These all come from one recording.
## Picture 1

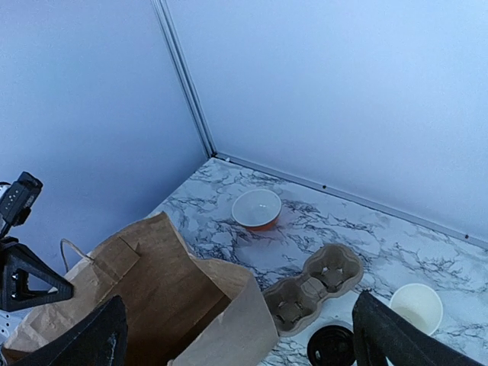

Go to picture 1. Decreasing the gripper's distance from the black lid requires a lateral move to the right.
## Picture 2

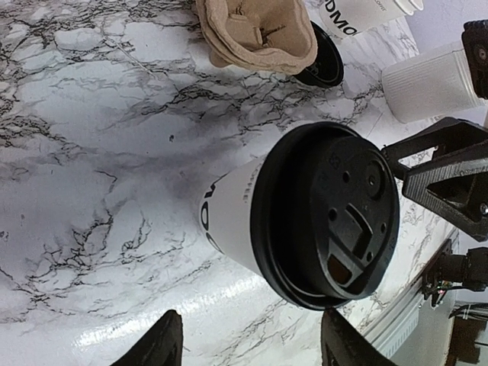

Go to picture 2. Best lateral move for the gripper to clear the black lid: left.
